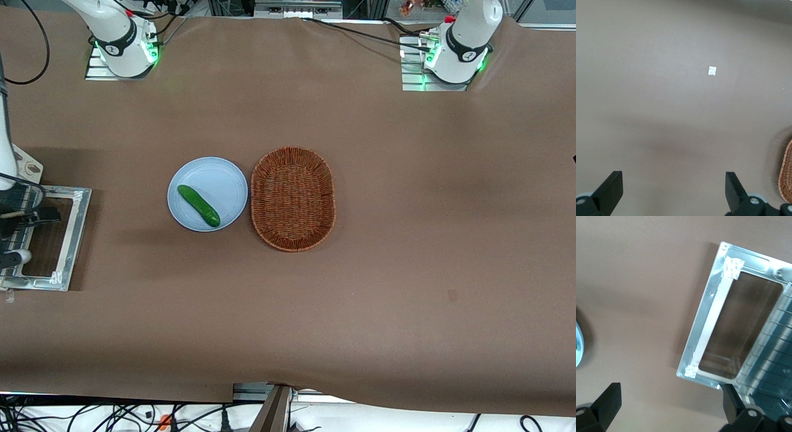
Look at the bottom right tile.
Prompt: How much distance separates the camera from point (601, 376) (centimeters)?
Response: roughly 46.3 centimeters

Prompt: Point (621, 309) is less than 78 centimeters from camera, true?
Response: yes

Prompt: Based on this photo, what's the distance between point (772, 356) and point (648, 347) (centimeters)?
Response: roughly 27.1 centimeters

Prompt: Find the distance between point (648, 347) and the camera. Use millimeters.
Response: roughly 413 millimeters

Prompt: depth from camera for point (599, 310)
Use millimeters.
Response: roughly 382 millimeters

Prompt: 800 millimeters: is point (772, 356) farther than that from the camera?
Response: no

